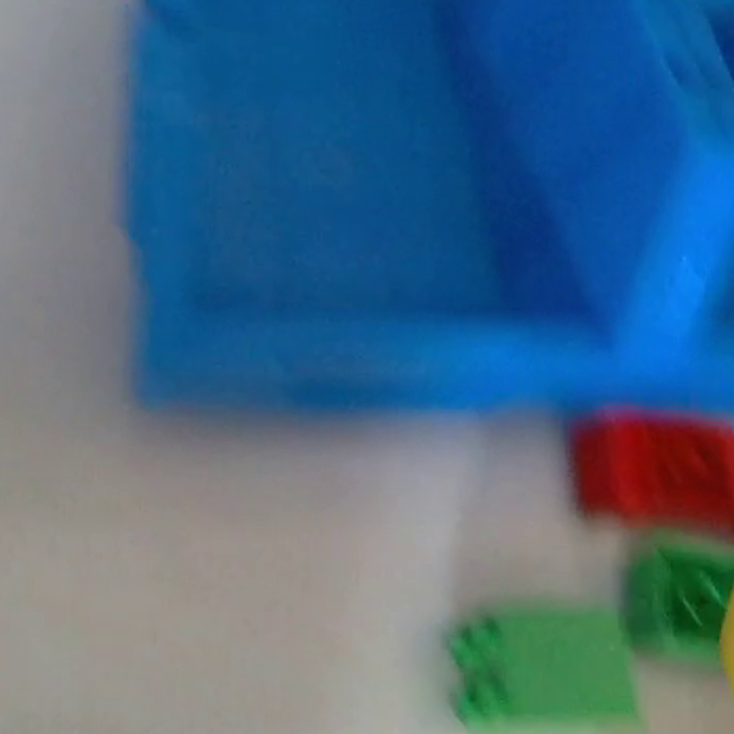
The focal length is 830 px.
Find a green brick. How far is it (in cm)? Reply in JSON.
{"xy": [547, 667], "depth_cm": 22.2}
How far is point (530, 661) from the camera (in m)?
0.221
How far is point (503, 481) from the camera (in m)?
0.281
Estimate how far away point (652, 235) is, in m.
0.226
